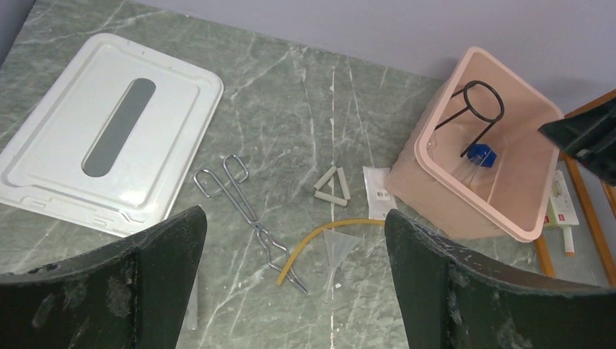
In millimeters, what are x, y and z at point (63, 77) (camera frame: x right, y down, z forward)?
(-352, -143, 448)

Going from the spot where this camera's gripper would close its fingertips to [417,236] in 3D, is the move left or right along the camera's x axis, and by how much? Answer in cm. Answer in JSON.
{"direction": "right", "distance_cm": 4.3}

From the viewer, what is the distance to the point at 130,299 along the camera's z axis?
3.37 inches

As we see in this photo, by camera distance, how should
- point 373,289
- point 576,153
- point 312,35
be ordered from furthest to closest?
point 312,35 → point 373,289 → point 576,153

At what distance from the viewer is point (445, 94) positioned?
0.474m

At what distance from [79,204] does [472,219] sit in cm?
54.0

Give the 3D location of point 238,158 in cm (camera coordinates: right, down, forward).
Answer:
(-10.8, -2.9, 49.3)

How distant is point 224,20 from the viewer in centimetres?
57.7

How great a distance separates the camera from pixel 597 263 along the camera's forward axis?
61.8cm

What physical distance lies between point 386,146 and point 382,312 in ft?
0.947

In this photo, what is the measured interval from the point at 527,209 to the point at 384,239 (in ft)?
0.709

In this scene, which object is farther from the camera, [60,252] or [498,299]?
[60,252]

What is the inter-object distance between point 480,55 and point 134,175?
0.587 meters

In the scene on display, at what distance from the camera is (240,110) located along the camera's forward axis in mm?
527

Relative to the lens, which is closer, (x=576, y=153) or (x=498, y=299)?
(x=498, y=299)

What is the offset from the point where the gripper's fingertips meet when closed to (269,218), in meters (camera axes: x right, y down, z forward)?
(-0.051, 0.046, 0.325)

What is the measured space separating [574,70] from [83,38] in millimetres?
946

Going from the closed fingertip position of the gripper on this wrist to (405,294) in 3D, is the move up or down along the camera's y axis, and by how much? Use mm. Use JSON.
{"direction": "down", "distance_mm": 27}

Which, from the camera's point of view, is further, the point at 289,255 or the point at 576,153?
the point at 289,255

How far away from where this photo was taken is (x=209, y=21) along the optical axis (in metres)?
0.574

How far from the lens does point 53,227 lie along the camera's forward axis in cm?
39.0

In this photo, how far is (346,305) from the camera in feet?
1.513

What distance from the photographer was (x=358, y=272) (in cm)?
48.6

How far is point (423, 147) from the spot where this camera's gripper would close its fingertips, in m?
0.323

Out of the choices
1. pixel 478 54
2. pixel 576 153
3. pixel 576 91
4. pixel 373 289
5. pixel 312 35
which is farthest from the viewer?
pixel 576 91

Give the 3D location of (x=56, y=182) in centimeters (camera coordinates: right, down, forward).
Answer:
(-32.2, 0.8, 39.8)

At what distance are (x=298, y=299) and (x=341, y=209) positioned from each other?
0.156m
